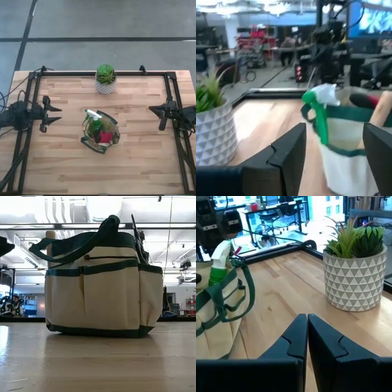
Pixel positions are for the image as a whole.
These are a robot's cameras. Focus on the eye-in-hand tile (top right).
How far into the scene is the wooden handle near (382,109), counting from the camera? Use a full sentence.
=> Measured from the camera, the wooden handle near (382,109) is 24.3 centimeters away.
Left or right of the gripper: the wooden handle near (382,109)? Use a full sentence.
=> In the photo, the wooden handle near (382,109) is found to the right of the gripper.
